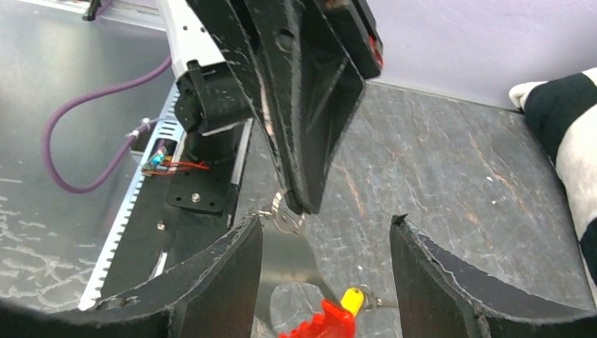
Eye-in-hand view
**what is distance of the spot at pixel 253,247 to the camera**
13.3 cm

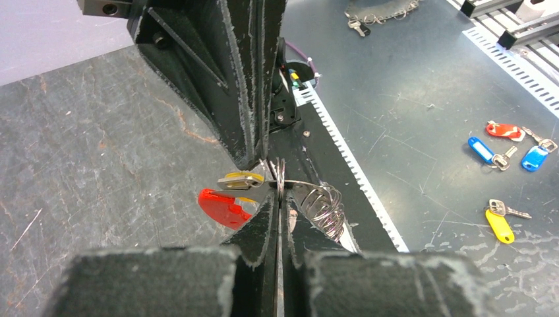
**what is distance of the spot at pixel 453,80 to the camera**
51.6 cm

